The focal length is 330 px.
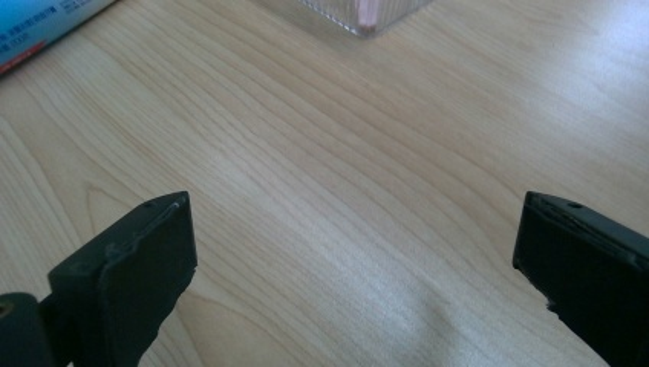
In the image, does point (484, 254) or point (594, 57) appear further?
point (594, 57)

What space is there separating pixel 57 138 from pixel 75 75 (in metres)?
0.05

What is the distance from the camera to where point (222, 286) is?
13.4 cm

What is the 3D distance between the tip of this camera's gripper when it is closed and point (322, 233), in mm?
38

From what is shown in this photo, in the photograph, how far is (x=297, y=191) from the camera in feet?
0.52

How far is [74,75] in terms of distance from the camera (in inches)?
7.89

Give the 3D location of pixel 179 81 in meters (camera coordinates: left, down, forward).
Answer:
(0.085, -0.060, 0.196)

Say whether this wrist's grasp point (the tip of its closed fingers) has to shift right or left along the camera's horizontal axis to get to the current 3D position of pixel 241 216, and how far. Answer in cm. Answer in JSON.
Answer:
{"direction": "left", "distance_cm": 4.6}

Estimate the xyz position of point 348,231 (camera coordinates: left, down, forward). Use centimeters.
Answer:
(-1.1, 2.1, 14.6)

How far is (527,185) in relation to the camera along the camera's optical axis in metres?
0.16

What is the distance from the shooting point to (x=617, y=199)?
0.503ft

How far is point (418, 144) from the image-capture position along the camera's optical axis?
0.17 m

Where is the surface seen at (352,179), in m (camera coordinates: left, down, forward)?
(-0.014, -0.002, 0.160)

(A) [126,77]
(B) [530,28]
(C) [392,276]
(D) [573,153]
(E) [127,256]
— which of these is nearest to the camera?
(E) [127,256]

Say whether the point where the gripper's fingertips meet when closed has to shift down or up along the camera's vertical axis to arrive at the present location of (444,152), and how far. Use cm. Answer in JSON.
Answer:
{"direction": "up", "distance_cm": 2.2}

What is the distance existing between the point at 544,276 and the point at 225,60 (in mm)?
197

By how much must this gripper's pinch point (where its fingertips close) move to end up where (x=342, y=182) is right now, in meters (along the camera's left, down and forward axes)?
(0.000, -0.007, 0.047)

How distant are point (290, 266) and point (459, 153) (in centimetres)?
10.1

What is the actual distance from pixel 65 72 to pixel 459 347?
25.7cm

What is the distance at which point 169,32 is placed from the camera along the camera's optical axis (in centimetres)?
22.1

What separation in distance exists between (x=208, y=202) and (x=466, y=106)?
0.477 feet

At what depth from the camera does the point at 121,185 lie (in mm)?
159

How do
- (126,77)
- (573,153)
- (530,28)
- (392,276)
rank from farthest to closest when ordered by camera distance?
(530,28)
(126,77)
(573,153)
(392,276)

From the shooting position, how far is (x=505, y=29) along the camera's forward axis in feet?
0.72

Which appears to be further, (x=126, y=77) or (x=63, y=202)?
(x=126, y=77)

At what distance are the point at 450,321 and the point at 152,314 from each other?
0.11 meters
